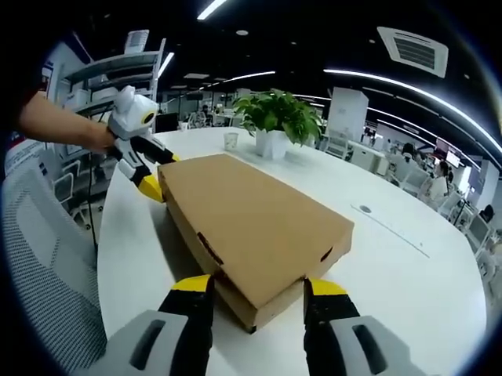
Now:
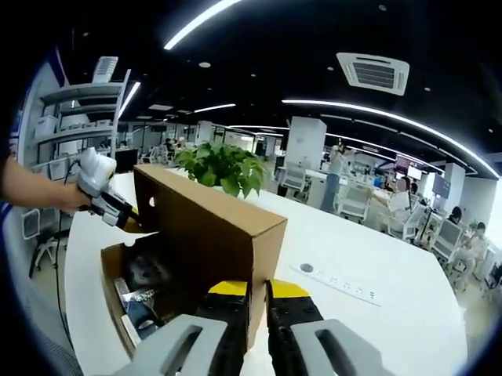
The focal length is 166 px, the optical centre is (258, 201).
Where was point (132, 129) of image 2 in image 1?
[166, 99]
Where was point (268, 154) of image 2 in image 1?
hidden
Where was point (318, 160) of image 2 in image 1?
[359, 133]
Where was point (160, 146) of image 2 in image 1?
[197, 113]
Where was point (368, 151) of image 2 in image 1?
[408, 131]
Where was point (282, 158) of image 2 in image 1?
[324, 128]
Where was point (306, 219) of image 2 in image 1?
[356, 175]
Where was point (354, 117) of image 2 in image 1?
[396, 93]
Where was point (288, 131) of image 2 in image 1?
[329, 102]
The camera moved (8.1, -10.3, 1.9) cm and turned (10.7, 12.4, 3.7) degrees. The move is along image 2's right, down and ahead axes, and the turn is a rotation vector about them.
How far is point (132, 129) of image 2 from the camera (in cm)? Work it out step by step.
In image 1: (166, 99)
Lens distortion: too large to triangulate
Depth by eye ~ 455.0 cm
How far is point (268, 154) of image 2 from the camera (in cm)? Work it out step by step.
In image 1: hidden, so can't triangulate
Depth by eye ~ 575.0 cm
